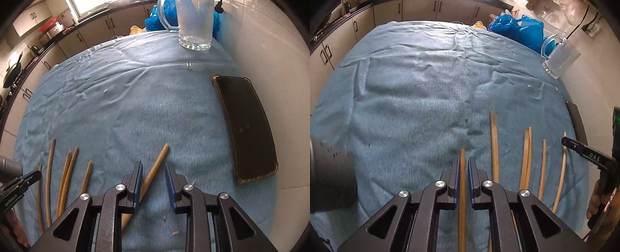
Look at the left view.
In camera coordinates, the blue cloth at 135,108 has a depth of 16.1 cm.
The vector from the slanted chopstick at 152,172 to the blue cloth at 135,108 has a length of 8.9 cm.
Relative to the camera, the slanted chopstick at 152,172 sits at a depth of 12.4 cm.
